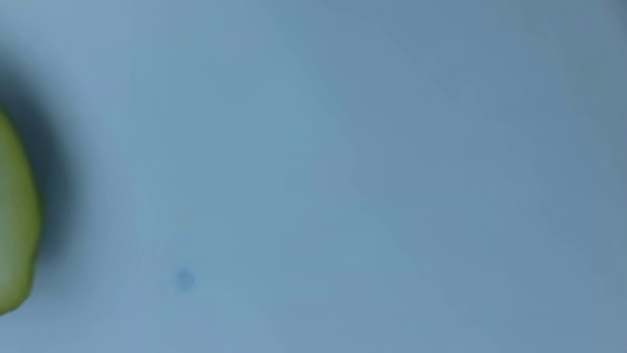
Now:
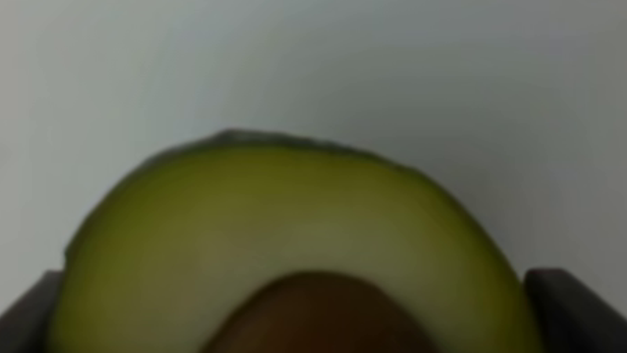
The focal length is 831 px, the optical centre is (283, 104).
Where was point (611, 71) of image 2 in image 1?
[43, 71]
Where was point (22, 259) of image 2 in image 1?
out of view
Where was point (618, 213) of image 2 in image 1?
[74, 155]
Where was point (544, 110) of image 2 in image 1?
[14, 101]
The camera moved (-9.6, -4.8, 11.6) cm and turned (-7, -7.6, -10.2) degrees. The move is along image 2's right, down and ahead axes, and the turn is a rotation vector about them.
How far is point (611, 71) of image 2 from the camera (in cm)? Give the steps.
Match in image 1: (43, 71)
Lens distortion: small
Without the rotation = (43, 71) rotated by (7, 7.6, 10.2) degrees = (174, -61)
Disparity in x = 174 − 611 = -437 px
Pixels from centre = 174 − 283 = -109 px
Depth = (focal length × move right − pixels from centre × move ahead) / disparity = (831 × (-9.6) − (-109) × 11.6) / (-437) = (-7977.6 − (-1264.4)) / (-437) = -6713.2 / (-437) = 15.4 cm
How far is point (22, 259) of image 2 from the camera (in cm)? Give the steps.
Match in image 1: out of view, so can't triangulate
Depth by eye ≈ 18.3 cm
